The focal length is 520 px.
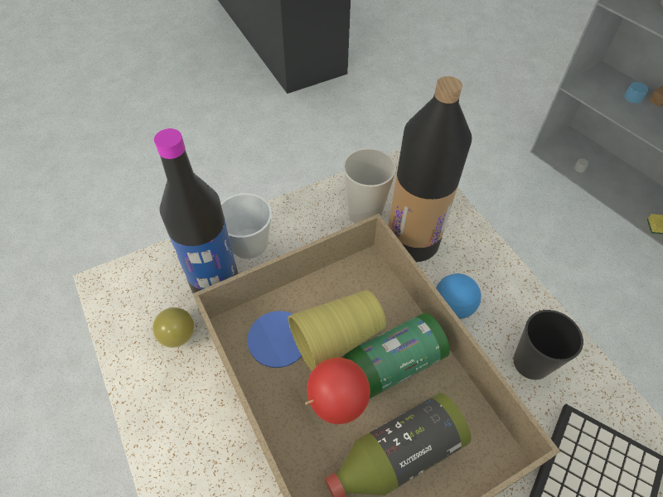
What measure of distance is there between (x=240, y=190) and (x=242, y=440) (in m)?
1.18

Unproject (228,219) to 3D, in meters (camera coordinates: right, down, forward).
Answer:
(-0.164, -0.047, 0.836)

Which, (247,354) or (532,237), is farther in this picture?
(532,237)

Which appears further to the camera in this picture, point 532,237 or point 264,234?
point 532,237

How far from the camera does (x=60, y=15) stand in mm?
2339

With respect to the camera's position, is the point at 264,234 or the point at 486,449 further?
the point at 264,234

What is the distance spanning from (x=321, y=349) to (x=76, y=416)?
3.169ft

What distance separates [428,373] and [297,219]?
337 millimetres

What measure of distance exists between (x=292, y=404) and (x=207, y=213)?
0.28 m

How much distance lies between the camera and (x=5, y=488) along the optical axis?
4.010ft

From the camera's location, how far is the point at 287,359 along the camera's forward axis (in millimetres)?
739

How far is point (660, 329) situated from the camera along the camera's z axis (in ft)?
4.85

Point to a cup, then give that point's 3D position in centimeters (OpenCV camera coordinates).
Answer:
(247, 221), at (-13.8, -4.4, 86.3)

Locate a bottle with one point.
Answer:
(400, 352)

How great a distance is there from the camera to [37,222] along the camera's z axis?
1671 millimetres

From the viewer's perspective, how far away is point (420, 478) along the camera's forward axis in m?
0.66

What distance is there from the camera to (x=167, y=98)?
2.02 metres

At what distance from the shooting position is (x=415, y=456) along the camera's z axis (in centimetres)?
60.9

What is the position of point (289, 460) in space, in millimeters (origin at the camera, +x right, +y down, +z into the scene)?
(-53, 269, 665)
